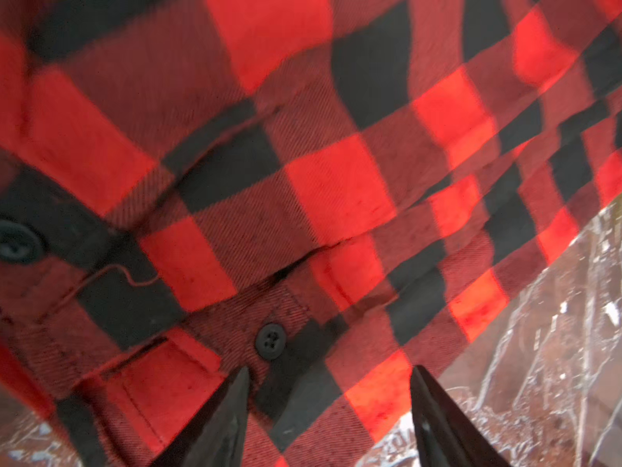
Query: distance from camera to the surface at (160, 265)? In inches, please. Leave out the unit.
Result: 4.0
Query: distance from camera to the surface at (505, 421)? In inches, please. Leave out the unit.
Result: 7.3
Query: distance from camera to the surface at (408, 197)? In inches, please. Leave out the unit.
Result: 4.6
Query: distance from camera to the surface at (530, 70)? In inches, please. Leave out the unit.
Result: 5.2
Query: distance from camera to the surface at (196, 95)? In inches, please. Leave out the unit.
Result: 3.6
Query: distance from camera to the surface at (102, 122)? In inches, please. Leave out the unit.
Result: 3.4
